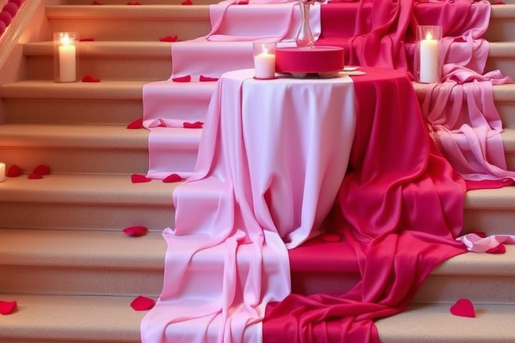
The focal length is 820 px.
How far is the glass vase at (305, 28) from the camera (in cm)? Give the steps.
Edges: (301, 2), (306, 47)
Physical span: about 17.1 cm
Span in pixels = sqrt((306 - 301)^2 + (47 - 2)^2) = 45 px
Depth = focal length * physical span / span in pixels = 820 * 17.1 / 45 = 311.6 cm
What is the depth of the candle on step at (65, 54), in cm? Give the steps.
Edges: (64, 32), (67, 82)
Physical span: about 22.9 cm
Span in pixels = sqrt((67 - 64)^2 + (82 - 32)^2) = 50 px
Depth = focal length * physical span / span in pixels = 820 * 22.9 / 50 = 375.6 cm
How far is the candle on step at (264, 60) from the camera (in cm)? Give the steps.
Edges: (264, 42), (264, 79)
Physical span: about 13.2 cm
Span in pixels = 79 - 42 = 37 px
Depth = focal length * physical span / span in pixels = 820 * 13.2 / 37 = 292.5 cm
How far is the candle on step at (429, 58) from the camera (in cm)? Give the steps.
Edges: (429, 25), (429, 83)
Physical span: about 24.4 cm
Span in pixels = 83 - 25 = 58 px
Depth = focal length * physical span / span in pixels = 820 * 24.4 / 58 = 345.0 cm
